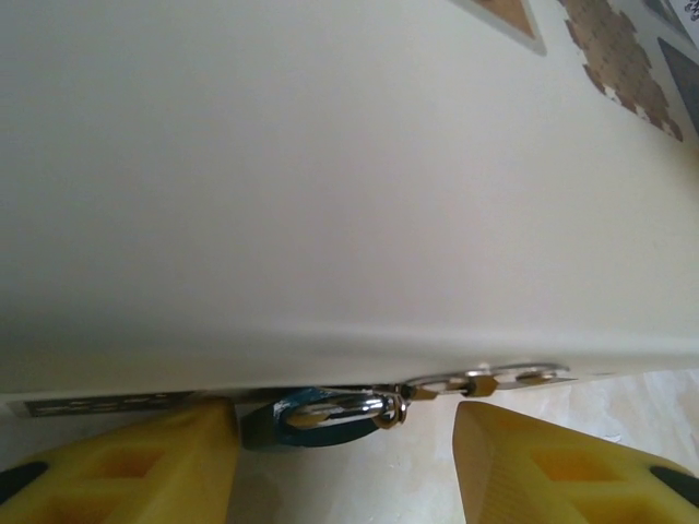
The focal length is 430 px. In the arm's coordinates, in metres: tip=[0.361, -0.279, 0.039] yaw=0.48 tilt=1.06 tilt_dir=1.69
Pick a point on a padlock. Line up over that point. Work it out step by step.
Padlock: at (297, 425)
Going straight down, the gripper lands at: (346, 422)
Offset right in the picture ≈ -0.012 m
Offset up in the picture ≈ -0.002 m
Picture right, in the arm's axes = (cos(yaw), sin(yaw)) = (cos(0.48), sin(0.48)) = (0.887, 0.462)
Picture up, in the arm's axes = (-sin(yaw), cos(yaw)) = (-0.462, 0.887)
Move = offset right × picture right + offset up × picture up = -0.012 × (0.887, 0.462) + (-0.002) × (-0.462, 0.887) = (-0.010, -0.007) m
Goal = tip + move = (0.361, -0.279) + (-0.010, -0.007) = (0.351, -0.286) m
Distance to move = √((-0.010)² + (-0.007)²) = 0.012 m
Already lined up (within 0.02 m)? 0.012 < 0.02, so yes
